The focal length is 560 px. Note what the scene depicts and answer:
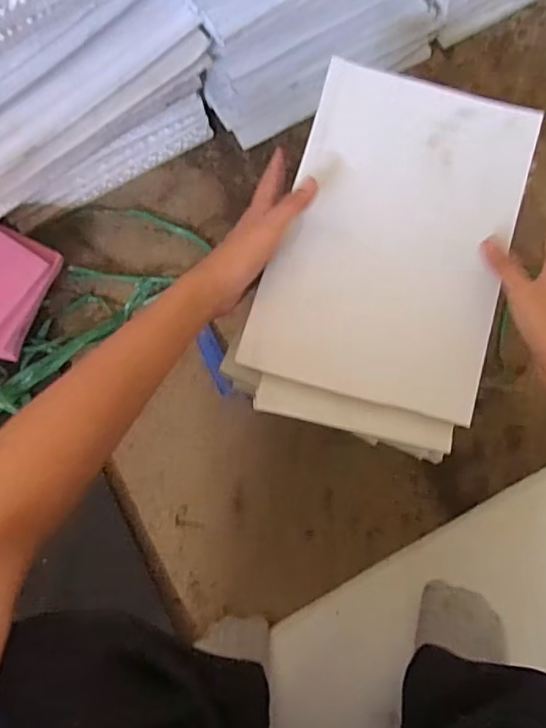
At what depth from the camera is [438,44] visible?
2.258ft

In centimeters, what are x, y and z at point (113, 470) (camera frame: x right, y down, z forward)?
(-17.6, 11.9, 64.5)

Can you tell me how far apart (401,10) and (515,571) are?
0.619m

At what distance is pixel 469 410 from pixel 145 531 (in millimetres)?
391

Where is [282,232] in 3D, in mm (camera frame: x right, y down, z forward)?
(8, -98, 414)

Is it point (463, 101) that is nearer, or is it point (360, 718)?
point (463, 101)

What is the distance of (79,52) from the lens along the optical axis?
0.492m

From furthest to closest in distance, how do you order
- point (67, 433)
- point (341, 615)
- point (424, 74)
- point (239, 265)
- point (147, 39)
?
point (424, 74) → point (341, 615) → point (147, 39) → point (239, 265) → point (67, 433)

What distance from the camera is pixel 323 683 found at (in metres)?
0.576

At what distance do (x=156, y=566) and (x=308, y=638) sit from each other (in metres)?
0.179

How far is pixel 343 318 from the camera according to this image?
431mm

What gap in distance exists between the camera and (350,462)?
63.1cm

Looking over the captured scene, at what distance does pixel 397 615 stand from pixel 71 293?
502 mm

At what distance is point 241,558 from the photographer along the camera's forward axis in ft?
2.069

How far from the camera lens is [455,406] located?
1.374 ft

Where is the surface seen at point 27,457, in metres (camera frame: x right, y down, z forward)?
(-0.127, 0.048, 0.302)

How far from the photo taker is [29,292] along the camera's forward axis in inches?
23.81

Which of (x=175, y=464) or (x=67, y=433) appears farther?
(x=175, y=464)

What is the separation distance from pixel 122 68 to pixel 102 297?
0.857 feet

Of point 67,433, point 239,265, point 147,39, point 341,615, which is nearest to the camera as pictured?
point 67,433

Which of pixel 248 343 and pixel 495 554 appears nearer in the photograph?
pixel 248 343

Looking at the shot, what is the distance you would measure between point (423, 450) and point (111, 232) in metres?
0.462

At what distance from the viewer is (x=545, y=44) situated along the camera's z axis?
0.689 meters
